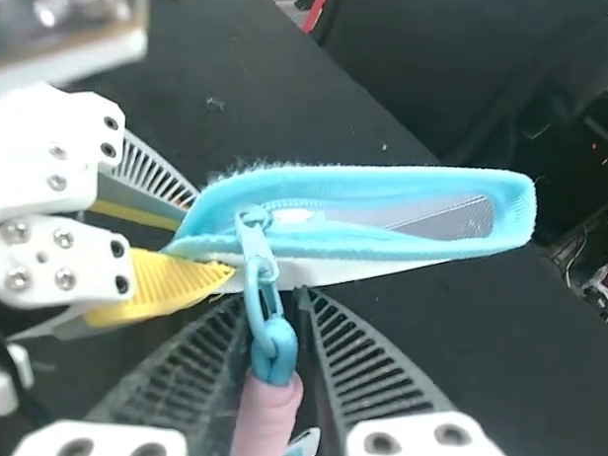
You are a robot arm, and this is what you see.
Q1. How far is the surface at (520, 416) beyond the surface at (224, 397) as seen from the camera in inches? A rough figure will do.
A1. 9

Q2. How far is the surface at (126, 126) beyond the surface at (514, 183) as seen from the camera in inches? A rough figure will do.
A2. 8

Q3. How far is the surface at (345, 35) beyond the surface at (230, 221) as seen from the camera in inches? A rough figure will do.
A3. 23

